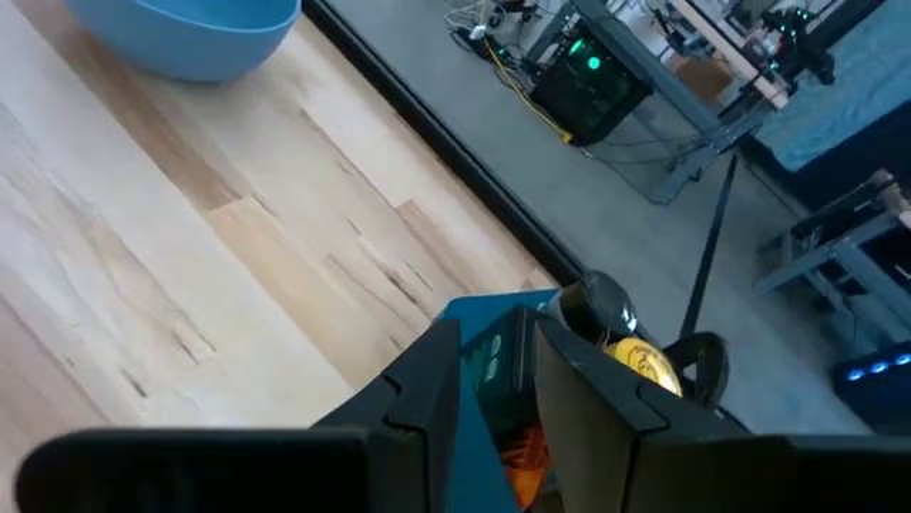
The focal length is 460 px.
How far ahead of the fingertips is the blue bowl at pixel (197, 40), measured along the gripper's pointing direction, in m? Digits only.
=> 0.211
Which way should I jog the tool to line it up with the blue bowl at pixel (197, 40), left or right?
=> left
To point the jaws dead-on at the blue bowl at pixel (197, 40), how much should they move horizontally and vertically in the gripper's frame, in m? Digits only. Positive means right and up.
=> (-0.168, 0.082)
